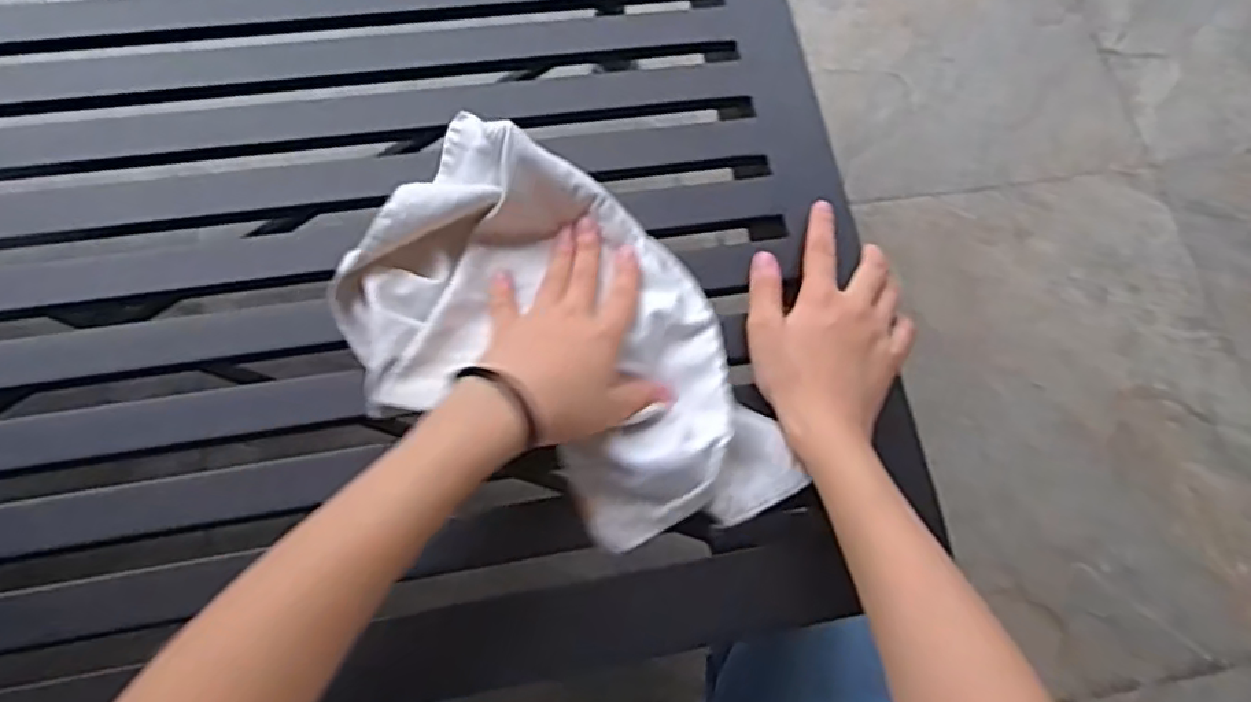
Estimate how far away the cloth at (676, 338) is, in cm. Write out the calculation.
Endpoints: (379, 209), (776, 505)
True span: about 29.3 cm
Span in the image = sqrt((776 - 379)^2 + (505 - 209)^2) = 495 px
Focal length: about 810 px
Depth = focal length * true span / span in the image = 810 * 29.3 / 495 = 47.9 cm
